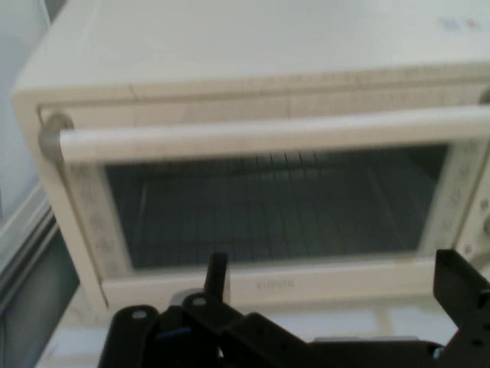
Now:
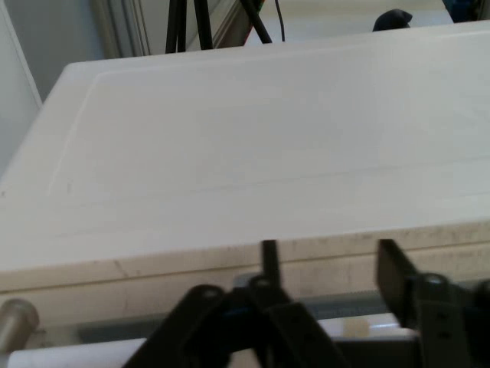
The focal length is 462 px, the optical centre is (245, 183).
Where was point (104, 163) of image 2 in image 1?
[118, 35]
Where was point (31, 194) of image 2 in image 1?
[66, 49]
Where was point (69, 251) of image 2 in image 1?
[97, 77]
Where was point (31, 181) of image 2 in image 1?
[65, 42]
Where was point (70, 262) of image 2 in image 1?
[99, 83]
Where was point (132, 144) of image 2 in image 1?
[139, 25]
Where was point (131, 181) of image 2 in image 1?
[139, 44]
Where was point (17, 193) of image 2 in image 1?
[56, 48]
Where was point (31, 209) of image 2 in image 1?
[67, 57]
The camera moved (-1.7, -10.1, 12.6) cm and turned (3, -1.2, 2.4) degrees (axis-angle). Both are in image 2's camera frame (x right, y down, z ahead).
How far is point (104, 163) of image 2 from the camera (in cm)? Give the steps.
Same point in image 1: (118, 35)
Lens distortion: small
With the camera's turn undone = (118, 35) rotated by (-3, 1.2, -2.4) degrees = (125, 67)
Parallax in y = 67 - 163 = -96 px
Pixels from centre = 67 - 183 = -116 px
Depth = (focal length · move down - pixels from centre · move ahead) / parallax = (462 · (-10.1) - (-116) · 12.6) / (-96) = (-4666.2 - (-1461.6)) / (-96) = -3204.6 / (-96) = 33.4 cm
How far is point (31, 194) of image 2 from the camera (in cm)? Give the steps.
Same point in image 1: (66, 49)
Lens distortion: small
With the camera's turn undone = (66, 49) rotated by (-3, 1.2, -2.4) degrees = (74, 83)
Parallax in y = 83 - 194 = -111 px
Pixels from centre = 83 - 183 = -100 px
Depth = (focal length · move down - pixels from centre · move ahead) / parallax = (462 · (-10.1) - (-100) · 12.6) / (-111) = (-4666.2 - (-1260)) / (-111) = -3406.2 / (-111) = 30.7 cm
